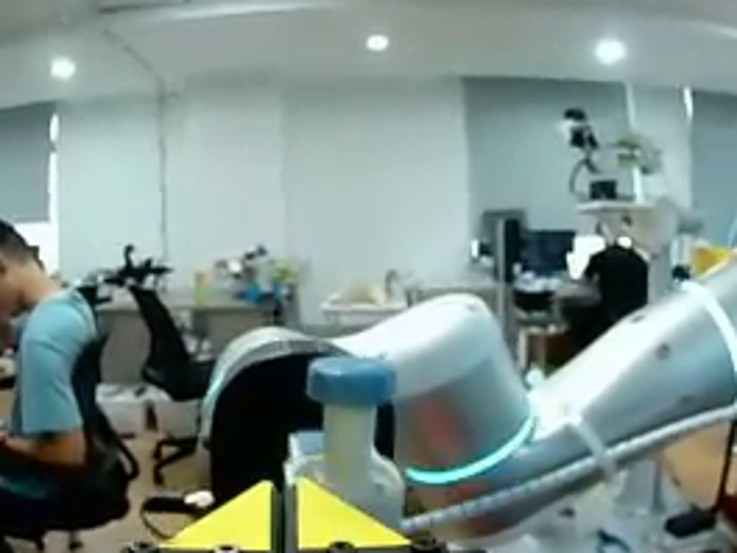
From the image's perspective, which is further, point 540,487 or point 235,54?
point 235,54

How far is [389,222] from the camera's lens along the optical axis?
5.005 m

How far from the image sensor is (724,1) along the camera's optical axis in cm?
306.4

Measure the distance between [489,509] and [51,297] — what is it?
1.299m

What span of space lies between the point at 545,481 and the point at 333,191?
4678 mm

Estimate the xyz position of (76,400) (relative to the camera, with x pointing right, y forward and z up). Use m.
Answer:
(-0.702, 1.298, -0.310)

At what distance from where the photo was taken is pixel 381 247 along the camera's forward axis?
5002mm

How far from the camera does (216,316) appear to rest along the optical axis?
3526 mm

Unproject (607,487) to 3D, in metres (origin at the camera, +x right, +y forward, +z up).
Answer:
(1.003, 2.198, -0.855)

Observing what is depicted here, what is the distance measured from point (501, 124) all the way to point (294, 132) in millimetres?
1830

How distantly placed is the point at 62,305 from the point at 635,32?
396.2cm

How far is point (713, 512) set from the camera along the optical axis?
184.4cm

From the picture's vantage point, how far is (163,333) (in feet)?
8.352

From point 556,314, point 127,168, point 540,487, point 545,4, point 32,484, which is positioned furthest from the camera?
point 127,168

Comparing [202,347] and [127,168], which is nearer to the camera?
[202,347]

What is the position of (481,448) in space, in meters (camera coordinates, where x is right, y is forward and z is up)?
(0.072, 0.355, -0.106)

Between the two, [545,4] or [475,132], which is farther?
[475,132]

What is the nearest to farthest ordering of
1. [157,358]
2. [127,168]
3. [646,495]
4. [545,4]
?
[646,495]
[157,358]
[545,4]
[127,168]

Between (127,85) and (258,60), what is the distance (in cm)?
126.3

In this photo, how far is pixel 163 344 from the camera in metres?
2.549

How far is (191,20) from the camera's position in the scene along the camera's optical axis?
10.811 feet

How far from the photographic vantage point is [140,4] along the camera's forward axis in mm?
3153

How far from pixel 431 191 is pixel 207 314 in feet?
7.702
